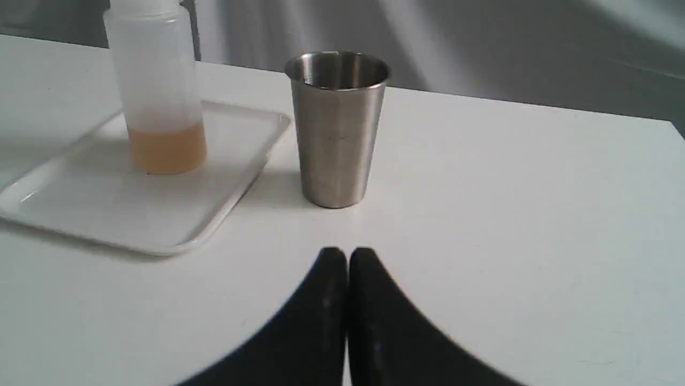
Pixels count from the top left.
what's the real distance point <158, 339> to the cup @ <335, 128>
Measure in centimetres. about 21.1 cm
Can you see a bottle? yes
